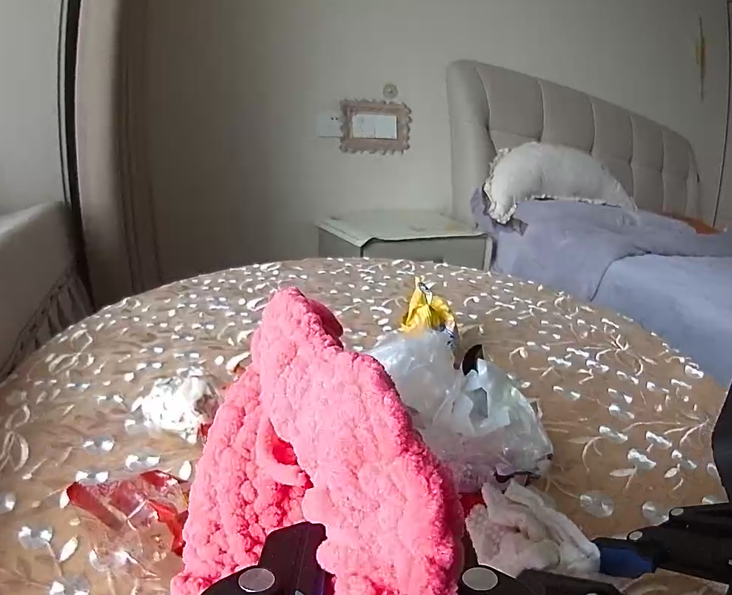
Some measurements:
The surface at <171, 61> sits 4 feet from the camera.
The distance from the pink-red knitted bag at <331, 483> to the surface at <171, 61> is 5 feet.
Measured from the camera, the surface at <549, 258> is 4 feet away.
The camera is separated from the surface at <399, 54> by 5 feet.
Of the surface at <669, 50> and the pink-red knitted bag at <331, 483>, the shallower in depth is the pink-red knitted bag at <331, 483>.
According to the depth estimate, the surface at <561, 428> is 1 foot from the camera.
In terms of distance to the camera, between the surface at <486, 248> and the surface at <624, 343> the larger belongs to the surface at <486, 248>.
